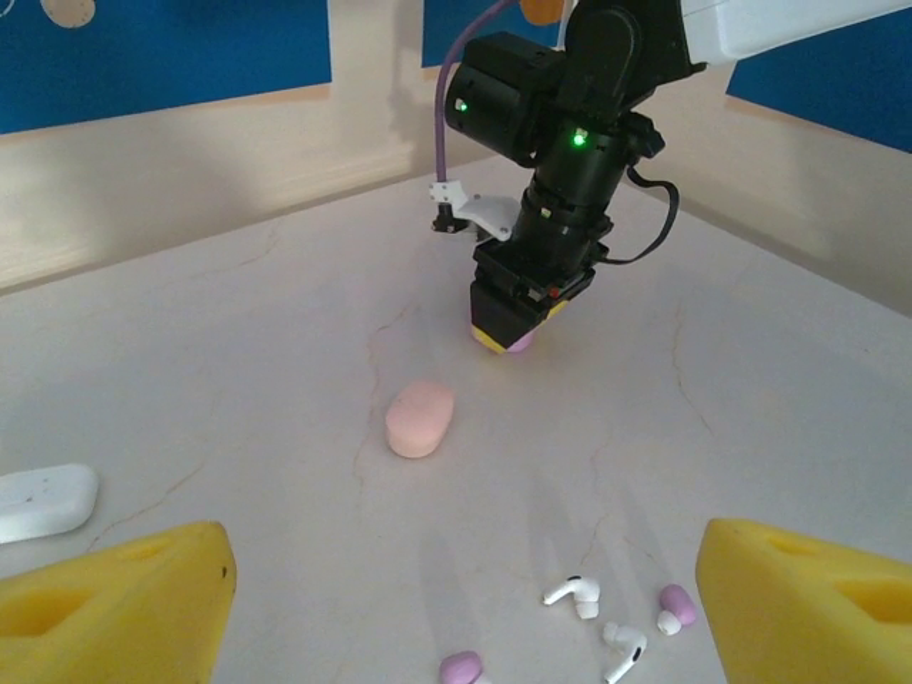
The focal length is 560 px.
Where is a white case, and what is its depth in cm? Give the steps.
Position in the image: (43, 499)
Opposite edges: (42, 467), (53, 535)
Apparent size = √((53 − 42)² + (535 − 467)²) = 69 px
Real size ≈ 4.3 cm
Distance = focal length × real size / apparent size = 560 × 4.3 / 69 = 34.9 cm
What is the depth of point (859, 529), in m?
0.372
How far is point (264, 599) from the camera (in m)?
0.310
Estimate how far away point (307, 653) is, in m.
0.290
